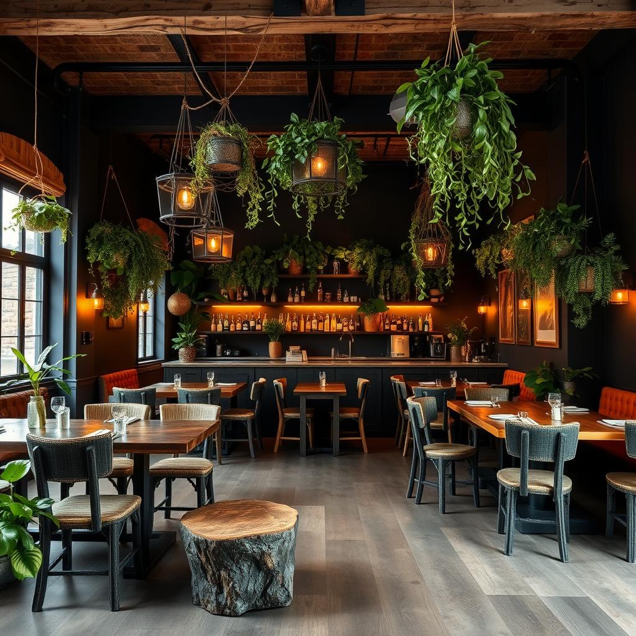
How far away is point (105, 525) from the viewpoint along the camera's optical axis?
3.17 meters

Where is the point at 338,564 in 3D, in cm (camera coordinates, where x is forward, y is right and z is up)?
(374, 13, -160)

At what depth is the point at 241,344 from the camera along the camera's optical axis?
1009 centimetres

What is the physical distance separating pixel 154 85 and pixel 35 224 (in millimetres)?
3255

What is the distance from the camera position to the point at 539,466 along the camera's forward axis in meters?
4.82

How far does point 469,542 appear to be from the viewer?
4168 mm

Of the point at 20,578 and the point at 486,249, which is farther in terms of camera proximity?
the point at 486,249

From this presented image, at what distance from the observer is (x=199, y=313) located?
32.4ft

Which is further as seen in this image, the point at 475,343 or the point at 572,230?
the point at 475,343

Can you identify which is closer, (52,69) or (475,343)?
(52,69)

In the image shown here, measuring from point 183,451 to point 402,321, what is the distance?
6805 mm

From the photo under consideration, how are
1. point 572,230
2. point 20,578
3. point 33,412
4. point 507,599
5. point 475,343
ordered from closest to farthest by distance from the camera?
point 20,578 → point 507,599 → point 33,412 → point 572,230 → point 475,343

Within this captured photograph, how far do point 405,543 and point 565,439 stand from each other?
52.4 inches

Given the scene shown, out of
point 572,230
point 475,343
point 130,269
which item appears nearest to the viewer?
point 572,230

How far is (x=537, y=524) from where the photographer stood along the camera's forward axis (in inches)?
172

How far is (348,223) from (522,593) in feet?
24.4

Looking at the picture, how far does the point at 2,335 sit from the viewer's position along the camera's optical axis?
577 cm

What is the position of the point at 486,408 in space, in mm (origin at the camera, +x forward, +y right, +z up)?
(5203, 1516, -813)

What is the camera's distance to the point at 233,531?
3094 mm

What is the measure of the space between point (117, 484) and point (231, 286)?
5.33 m

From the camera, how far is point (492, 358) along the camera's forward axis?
920 cm

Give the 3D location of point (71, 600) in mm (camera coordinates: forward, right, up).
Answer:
(3256, -1389, -1592)

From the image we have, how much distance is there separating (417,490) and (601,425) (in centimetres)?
171
